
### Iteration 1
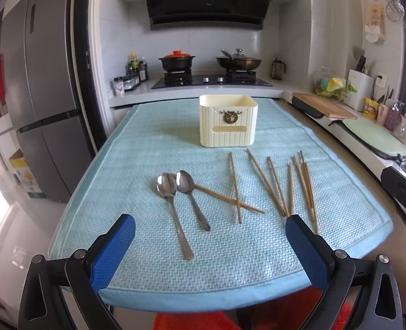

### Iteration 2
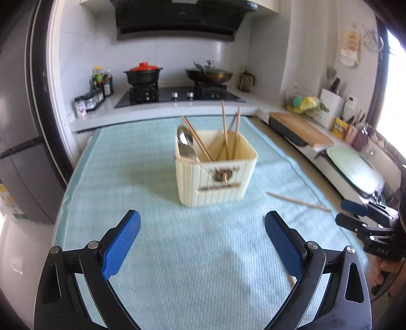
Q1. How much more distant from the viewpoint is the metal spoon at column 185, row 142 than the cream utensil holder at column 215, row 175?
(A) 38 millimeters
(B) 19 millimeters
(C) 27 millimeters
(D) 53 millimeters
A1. D

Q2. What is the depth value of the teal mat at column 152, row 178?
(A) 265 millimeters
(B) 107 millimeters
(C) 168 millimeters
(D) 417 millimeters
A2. D

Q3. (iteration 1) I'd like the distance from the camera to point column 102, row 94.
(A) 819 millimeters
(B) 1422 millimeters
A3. A

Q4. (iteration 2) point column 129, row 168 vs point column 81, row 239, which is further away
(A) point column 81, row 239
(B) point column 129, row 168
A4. B

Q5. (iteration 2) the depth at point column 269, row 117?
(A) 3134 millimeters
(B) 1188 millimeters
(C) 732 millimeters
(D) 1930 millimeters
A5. C

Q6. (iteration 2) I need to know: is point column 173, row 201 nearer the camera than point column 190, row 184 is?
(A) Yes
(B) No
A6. B

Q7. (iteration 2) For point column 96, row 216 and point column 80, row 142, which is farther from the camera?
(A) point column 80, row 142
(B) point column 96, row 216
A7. A

